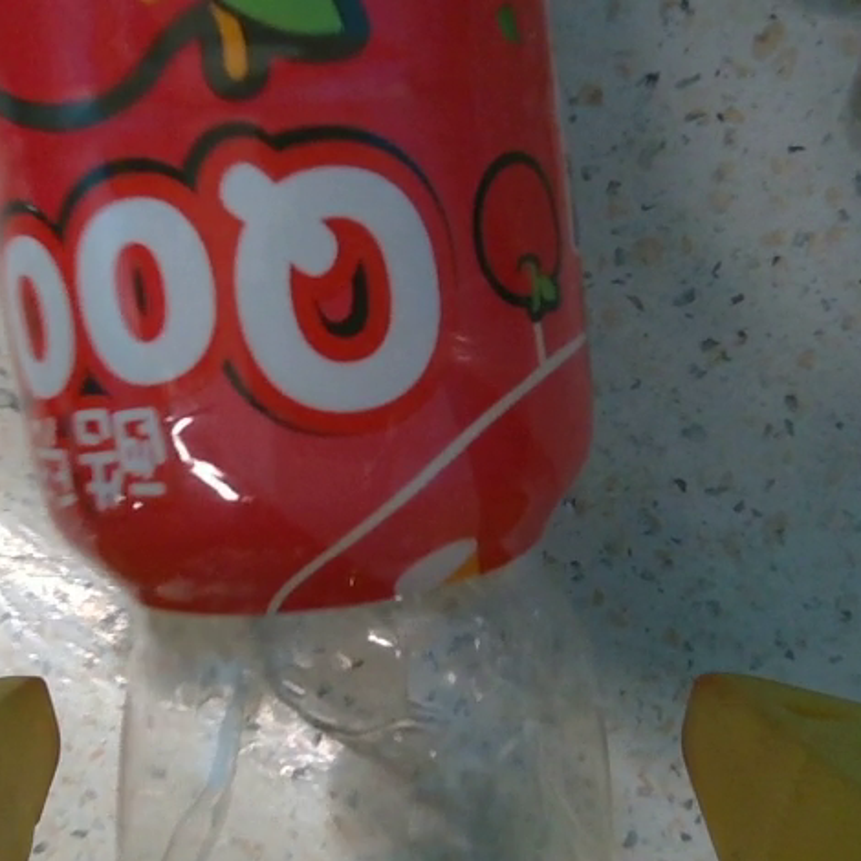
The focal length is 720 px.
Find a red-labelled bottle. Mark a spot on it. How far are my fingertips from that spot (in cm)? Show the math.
Where the fingertips would meet: at (368, 713), depth ≈ 9.3 cm
Red-labelled bottle: at (281, 312), depth ≈ 5.2 cm
Forward = object depth - fingertip depth = 5.2 - 9.3 = -4.1 cm
Right of the fingertips ≈ -0.7 cm
Down from the fingertips ≈ -4.4 cm
Total distance = √(forward² + right² + down²) = √((-4.1)² + (-0.7)² + (-4.4)²) = 6.1 cm
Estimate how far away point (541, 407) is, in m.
0.06
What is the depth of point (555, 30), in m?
0.10
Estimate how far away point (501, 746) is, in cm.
11.8
